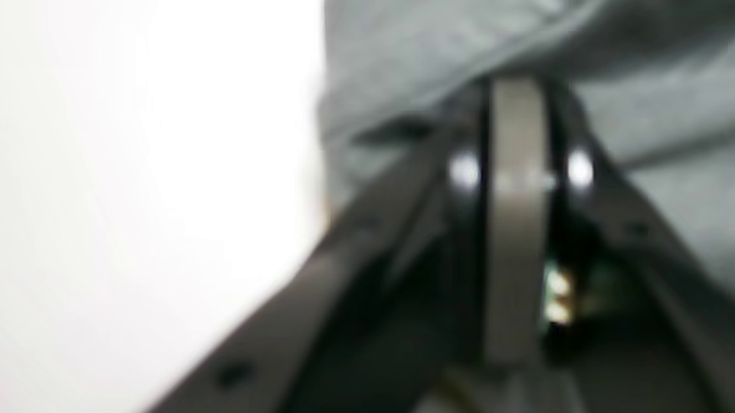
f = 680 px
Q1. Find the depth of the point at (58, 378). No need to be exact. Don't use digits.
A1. Nineteen centimetres.

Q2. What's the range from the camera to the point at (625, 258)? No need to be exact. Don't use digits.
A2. Eight centimetres.

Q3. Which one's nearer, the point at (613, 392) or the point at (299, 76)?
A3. The point at (613, 392).

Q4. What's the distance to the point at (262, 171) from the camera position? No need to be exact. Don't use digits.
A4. Seventeen centimetres.

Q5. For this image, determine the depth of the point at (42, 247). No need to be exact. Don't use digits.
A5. Nineteen centimetres.

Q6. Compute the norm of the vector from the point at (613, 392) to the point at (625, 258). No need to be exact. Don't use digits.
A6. Two centimetres.

